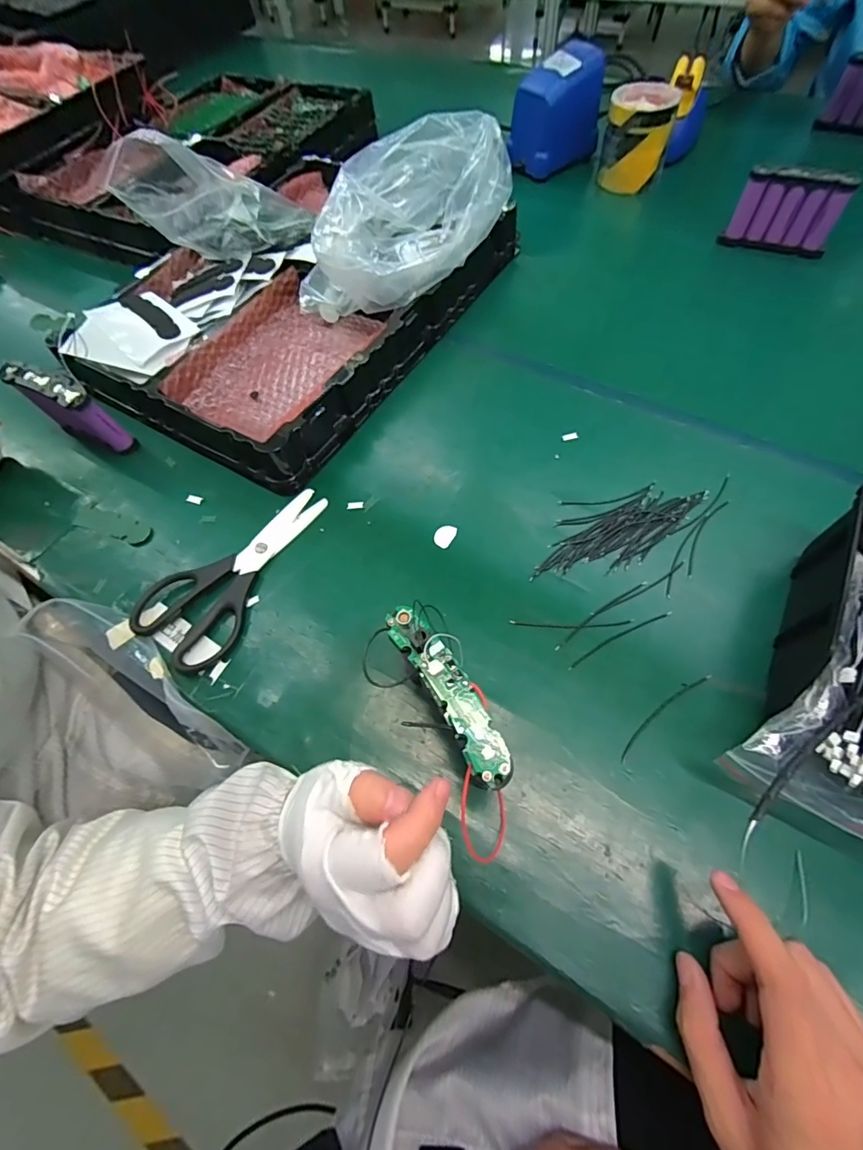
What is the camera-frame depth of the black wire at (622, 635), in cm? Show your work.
Edge pixels: (570, 666), (668, 612)
Actual span across the line of sight ~ 8.8 cm
Span in the image = sqrt((668 - 570)**2 + (666 - 612)**2) = 112 px
Focal length ~ 470 px
Depth = focal length * actual span / span in the image = 470 * 8.8 / 112 = 36.9 cm
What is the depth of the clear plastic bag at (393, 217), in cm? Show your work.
Edge pixels: (299, 296), (507, 147)
Actual span across the line of sight ~ 27.3 cm
Span in the image = sqrt((507 - 299)**2 + (296 - 147)**2) = 256 px
Depth = focal length * actual span / span in the image = 470 * 27.3 / 256 = 50.1 cm
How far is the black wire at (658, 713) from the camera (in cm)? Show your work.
Edge pixels: (620, 761), (709, 675)
Actual span across the line of sight ~ 9.0 cm
Span in the image = sqrt((709 - 620)**2 + (761 - 675)**2) = 124 px
Depth = focal length * actual span / span in the image = 470 * 9.0 / 124 = 34.1 cm
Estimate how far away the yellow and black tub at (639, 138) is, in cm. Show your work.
Edge pixels: (651, 81), (621, 195)
Actual span across the line of sight ~ 16.6 cm
Span in the image = sqrt((651 - 621)**2 + (195 - 81)**2) = 118 px
Depth = focal length * actual span / span in the image = 470 * 16.6 / 118 = 66.1 cm
